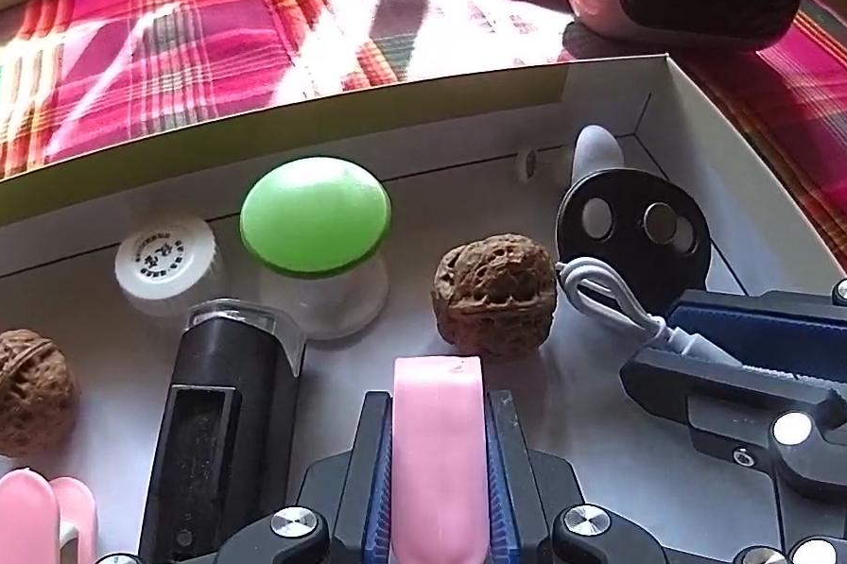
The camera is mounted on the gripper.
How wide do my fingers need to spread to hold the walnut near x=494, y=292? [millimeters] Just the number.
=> 28
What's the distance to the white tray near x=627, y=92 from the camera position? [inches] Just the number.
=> 6.8
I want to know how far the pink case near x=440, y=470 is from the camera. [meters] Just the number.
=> 0.099
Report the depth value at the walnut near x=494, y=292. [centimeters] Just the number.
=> 12.2
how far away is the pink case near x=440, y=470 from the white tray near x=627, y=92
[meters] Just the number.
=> 0.133
